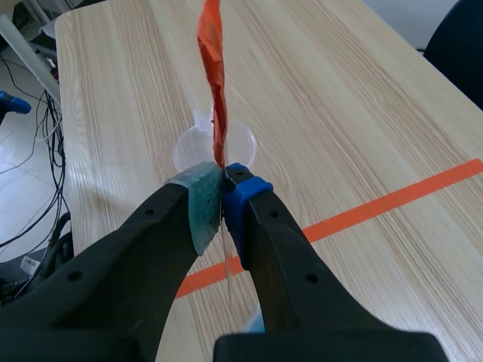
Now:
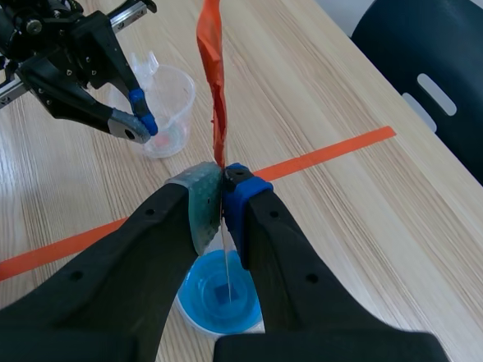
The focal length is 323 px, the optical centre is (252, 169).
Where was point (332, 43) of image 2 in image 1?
[403, 65]
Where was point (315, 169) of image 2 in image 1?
[389, 215]
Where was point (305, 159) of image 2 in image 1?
[378, 204]
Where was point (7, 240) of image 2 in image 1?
hidden
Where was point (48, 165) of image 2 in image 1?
[125, 219]
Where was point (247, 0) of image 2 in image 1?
[307, 28]
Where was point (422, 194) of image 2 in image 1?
out of view
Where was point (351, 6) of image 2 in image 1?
[423, 9]
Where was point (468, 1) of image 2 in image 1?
out of view
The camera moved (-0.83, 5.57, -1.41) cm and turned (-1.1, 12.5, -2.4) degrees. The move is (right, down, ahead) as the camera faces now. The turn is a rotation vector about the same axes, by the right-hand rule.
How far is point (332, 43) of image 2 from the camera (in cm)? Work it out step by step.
In image 1: (403, 65)
Lens distortion: small
Without the rotation = (403, 65) rotated by (1.1, -12.5, 2.4) degrees = (329, 71)
Parallax in y = 71 - 43 = 28 px
Pixels from centre = 71 - 169 = -98 px
Depth = (focal length · move down - pixels from centre · move ahead) / parallax = (323 · 5.57 - (-98) · (-1.41)) / 28 = (1799.11 - 138.18) / 28 = 1660.93 / 28 = 59.3 cm
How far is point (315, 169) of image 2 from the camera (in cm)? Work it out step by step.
In image 1: (389, 215)
Lens distortion: small
Without the rotation = (389, 215) rotated by (1.1, -12.5, 2.4) degrees = (310, 210)
Parallax in y = 210 - 169 = 41 px
Pixels from centre = 210 - 169 = 41 px
Depth = (focal length · move down - pixels from centre · move ahead) / parallax = (323 · 5.57 - 41 · (-1.41)) / 41 = (1799.11 - (-57.81)) / 41 = 1856.92 / 41 = 45.3 cm
